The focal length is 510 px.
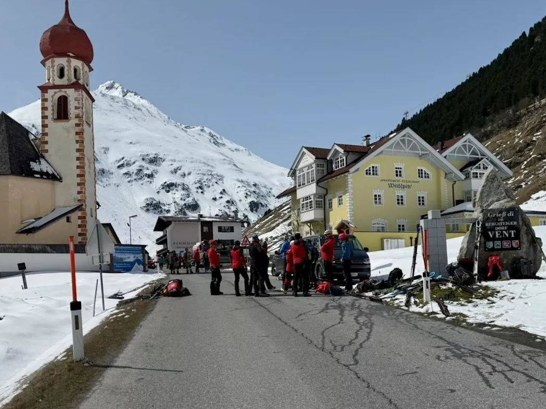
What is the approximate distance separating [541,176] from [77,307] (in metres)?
61.3

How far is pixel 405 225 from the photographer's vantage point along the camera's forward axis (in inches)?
1743

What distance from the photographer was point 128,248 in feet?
107

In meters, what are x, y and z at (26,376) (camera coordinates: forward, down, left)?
(7.19, 2.46, 3.52)

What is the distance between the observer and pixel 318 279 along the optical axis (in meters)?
18.4

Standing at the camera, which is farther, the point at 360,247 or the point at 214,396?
the point at 360,247

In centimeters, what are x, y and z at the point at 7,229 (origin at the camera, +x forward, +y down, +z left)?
(3425, 171, 1811)

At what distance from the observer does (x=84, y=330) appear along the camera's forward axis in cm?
1064

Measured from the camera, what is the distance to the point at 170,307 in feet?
45.2

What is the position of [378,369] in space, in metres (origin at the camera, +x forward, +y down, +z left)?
(6.32, 2.01, -1.29)

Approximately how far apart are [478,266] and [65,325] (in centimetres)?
1066

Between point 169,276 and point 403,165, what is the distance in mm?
22485

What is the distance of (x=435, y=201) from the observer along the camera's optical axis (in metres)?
45.6

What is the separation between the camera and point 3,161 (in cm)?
3513

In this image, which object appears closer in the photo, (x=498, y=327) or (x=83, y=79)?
(x=498, y=327)

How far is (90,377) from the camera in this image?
6.44 meters

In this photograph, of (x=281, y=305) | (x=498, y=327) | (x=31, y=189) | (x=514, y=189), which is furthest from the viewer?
(x=514, y=189)

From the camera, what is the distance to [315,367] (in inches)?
255

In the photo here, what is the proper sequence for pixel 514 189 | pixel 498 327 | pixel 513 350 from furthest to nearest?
pixel 514 189 → pixel 498 327 → pixel 513 350

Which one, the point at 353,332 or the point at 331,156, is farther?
the point at 331,156

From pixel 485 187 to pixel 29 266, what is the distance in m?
24.9

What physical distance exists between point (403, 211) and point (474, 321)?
35593mm

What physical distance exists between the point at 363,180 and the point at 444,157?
878cm
